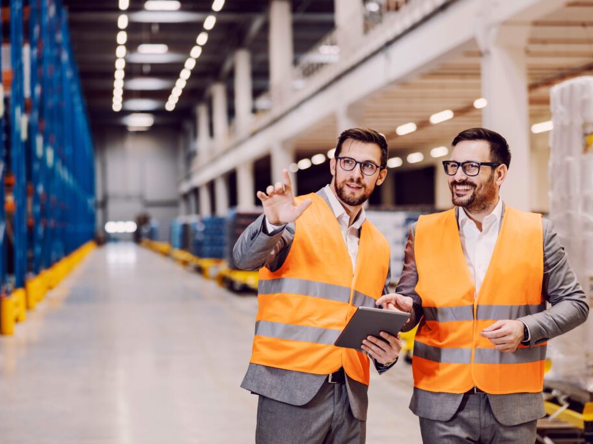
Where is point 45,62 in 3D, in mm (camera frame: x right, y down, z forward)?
(-6348, -4039, 18028)

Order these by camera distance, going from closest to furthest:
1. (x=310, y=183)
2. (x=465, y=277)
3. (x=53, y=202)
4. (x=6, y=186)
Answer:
(x=465, y=277)
(x=6, y=186)
(x=53, y=202)
(x=310, y=183)

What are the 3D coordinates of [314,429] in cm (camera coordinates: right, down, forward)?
(7, 76, 260)

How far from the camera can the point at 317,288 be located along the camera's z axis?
266 cm

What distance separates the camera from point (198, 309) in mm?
13788

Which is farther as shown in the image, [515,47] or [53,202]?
[53,202]

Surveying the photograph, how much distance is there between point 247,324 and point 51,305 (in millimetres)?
4845

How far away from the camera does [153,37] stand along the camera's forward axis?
29.5 m

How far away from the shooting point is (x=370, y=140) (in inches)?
104

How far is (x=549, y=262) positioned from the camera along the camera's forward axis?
8.81 ft

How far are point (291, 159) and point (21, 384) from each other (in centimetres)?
1741

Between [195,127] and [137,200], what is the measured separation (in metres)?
9.62

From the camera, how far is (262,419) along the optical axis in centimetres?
270

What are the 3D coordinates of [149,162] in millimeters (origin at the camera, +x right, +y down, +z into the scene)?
(-11359, -4573, 54964)

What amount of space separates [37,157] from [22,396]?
984cm

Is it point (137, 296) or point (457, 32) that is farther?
point (137, 296)

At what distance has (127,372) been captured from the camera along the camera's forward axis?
7.88 m

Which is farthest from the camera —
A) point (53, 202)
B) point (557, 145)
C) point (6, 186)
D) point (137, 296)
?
point (53, 202)

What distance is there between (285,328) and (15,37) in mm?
10898

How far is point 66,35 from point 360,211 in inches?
1023

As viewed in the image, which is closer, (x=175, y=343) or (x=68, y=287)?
(x=175, y=343)

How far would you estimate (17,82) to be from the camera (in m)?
12.3

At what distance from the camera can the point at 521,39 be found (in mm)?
9275
